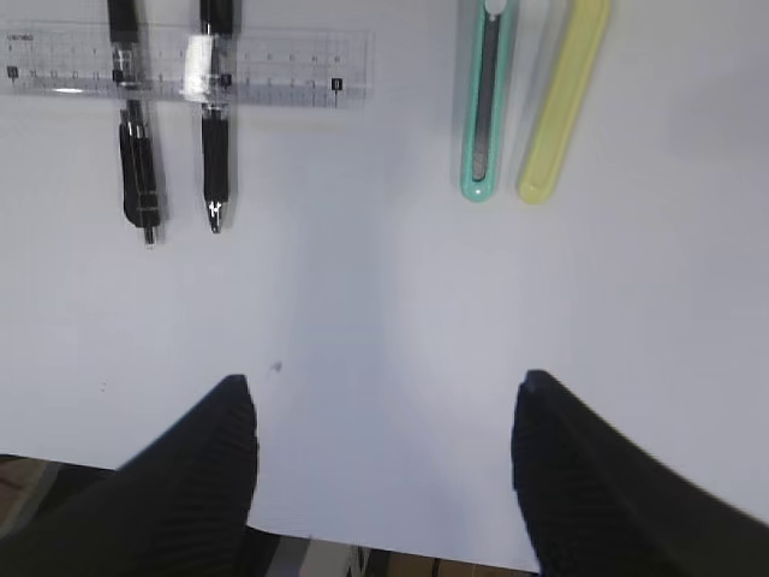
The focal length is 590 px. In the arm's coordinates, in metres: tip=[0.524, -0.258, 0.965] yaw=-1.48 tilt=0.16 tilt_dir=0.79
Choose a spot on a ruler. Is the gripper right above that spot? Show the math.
Ruler: pixel (186, 65)
Where the gripper would land: (412, 214)
Error right in the image ≈ -0.105 m
Error up in the image ≈ 0.067 m
Image right, in the arm's axes = (cos(yaw), sin(yaw)) = (cos(-1.48), sin(-1.48)) = (0.091, -0.996)
Image up, in the arm's axes = (-sin(yaw), cos(yaw)) = (0.996, 0.091)
Move = error right × image right + error up × image up = -0.105 × (0.091, -0.996) + 0.067 × (0.996, 0.091) = (0.057, 0.111) m
Target = tip + move = (0.524, -0.258) + (0.057, 0.111) = (0.581, -0.147) m
Length of the move = √(0.057² + 0.111²) = 0.125 m
Lined up (within 0.02 m)? 0.125 ≥ 0.02, so no
